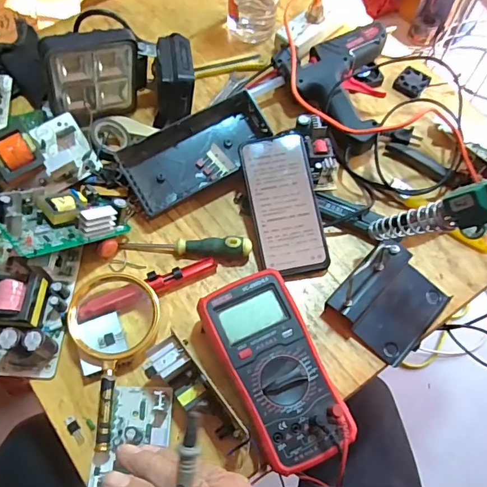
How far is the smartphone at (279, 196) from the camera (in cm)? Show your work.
Edge pixels: (267, 138), (298, 279)
Actual size parallel to the image plane ≈ 16.6 cm
Apparent size = √((298 − 267)² + (279 − 138)²) = 144 px
Focal length ≈ 430 px
Distance = focal length × actual size / apparent size = 430 × 16.6 / 144 = 49.6 cm
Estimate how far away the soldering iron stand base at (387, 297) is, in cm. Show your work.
Edge pixels: (419, 272), (355, 339)
Actual size parallel to the image plane ≈ 10.0 cm
Apparent size = √((419 − 355)² + (339 − 272)²) = 93 px
Distance = focal length × actual size / apparent size = 430 × 10.0 / 93 = 46.2 cm
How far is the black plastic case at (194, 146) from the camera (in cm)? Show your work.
Edge pixels: (129, 188), (263, 116)
Actual size parallel to the image plane ≈ 18.4 cm
Apparent size = √((263 − 129)² + (188 − 116)²) = 152 px
Distance = focal length × actual size / apparent size = 430 × 18.4 / 152 = 52.1 cm
